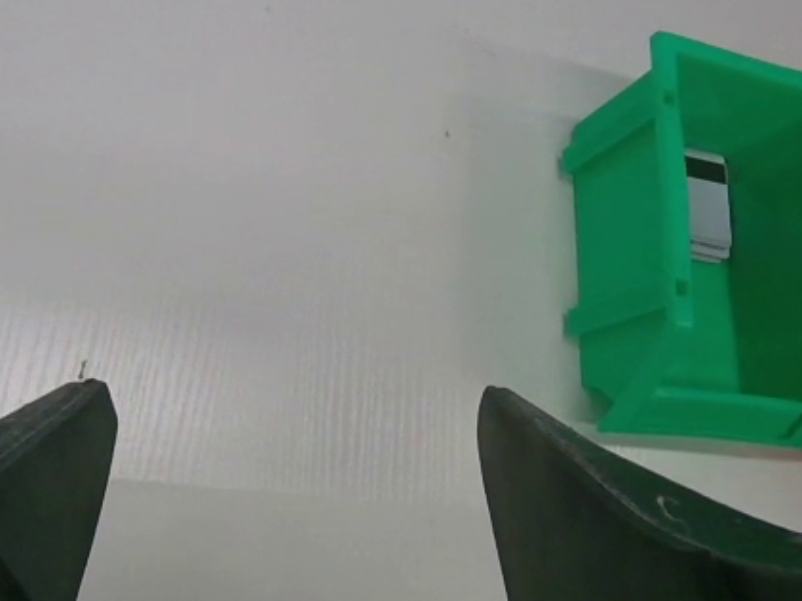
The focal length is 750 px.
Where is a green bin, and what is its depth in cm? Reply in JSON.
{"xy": [753, 345], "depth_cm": 38.8}
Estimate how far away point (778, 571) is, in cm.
5.6
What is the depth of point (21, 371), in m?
0.298
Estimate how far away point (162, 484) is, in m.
0.303
